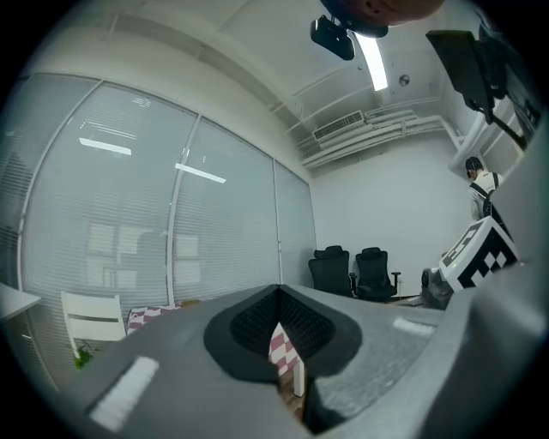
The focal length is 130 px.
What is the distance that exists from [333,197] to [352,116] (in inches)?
56.17

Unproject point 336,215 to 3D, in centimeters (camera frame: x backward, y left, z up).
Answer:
(-219.7, -108.2, 8.0)

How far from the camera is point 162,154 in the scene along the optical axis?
68.1cm

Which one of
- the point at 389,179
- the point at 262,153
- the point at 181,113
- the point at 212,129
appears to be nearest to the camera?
the point at 181,113

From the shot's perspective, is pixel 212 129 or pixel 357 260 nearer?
pixel 212 129

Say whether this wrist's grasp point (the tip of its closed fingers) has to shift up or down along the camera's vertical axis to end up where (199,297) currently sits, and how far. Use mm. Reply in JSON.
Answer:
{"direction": "down", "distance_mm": 479}

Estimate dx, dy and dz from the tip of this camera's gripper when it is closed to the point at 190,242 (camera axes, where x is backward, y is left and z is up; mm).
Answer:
(-670, 588, -97)

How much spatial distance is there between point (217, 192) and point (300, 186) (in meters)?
1.536

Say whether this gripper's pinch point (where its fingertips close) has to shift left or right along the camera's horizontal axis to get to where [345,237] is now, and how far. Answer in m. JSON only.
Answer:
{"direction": "right", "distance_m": 1.168}

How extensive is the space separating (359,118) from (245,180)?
6.447 feet

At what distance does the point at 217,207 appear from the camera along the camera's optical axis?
0.982 meters

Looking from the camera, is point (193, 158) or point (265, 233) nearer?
point (193, 158)

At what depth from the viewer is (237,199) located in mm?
1139

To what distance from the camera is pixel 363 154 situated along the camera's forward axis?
2106 mm

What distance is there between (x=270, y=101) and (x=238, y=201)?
2001 mm

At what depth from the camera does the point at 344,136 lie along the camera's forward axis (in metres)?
1.805

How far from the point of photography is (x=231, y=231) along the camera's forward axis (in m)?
1.035

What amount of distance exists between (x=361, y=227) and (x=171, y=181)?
8.138ft

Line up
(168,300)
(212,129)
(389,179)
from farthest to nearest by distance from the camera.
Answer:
(389,179) > (212,129) > (168,300)

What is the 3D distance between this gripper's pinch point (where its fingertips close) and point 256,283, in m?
1.148

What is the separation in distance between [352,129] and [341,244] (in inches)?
77.63

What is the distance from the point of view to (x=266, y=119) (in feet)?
5.853

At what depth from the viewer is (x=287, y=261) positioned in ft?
4.931

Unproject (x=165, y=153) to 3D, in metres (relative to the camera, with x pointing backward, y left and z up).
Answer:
(-0.697, 0.797, 0.483)

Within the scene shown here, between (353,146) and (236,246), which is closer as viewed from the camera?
(236,246)

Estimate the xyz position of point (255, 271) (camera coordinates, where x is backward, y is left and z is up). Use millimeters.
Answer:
(-1128, 193, -470)

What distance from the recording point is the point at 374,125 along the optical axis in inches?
60.20
